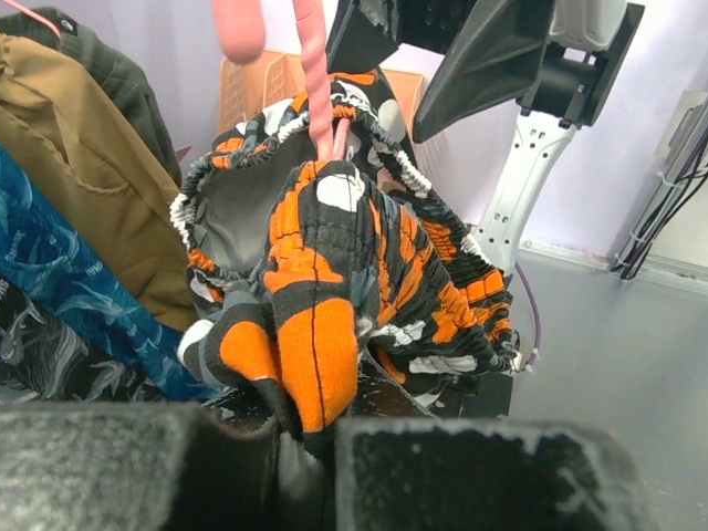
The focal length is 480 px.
(1) Farther one, the spot at pixel <381, 52> or the shorts @ <336, 267>?
Solution: spot at pixel <381, 52>
(2) At what distance from the camera does the spot at pixel <267, 96> appear (centimetres)? Round it.
Solution: 81
(3) Depth estimate for the spot at pixel <425, 42>, please. [centimetres] Round it.
Solution: 28
(4) Kindly provide the distance between the spot at pixel <375, 49> and the shorts @ <336, 267>. [centimetres] Round it.
Solution: 21
(5) Guess how far the spot at pixel <672, 22> is from the lens. [centimetres] Round it.
Solution: 66
(6) Work out how far the spot at pixel <576, 139> is from the camera's viewpoint. [centimetres] Round it.
Solution: 78
(7) Depth reading at the spot at pixel <375, 49> (centimetres)? Round it.
Solution: 26
